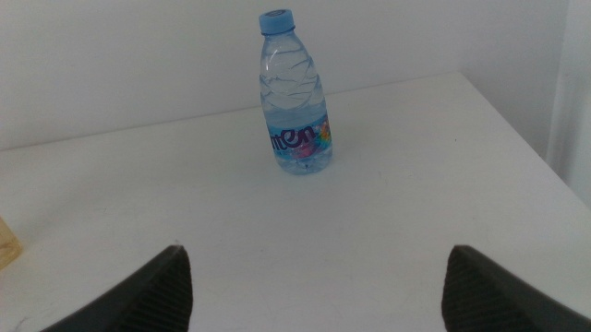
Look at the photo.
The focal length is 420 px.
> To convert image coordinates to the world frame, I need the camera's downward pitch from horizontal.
31 deg
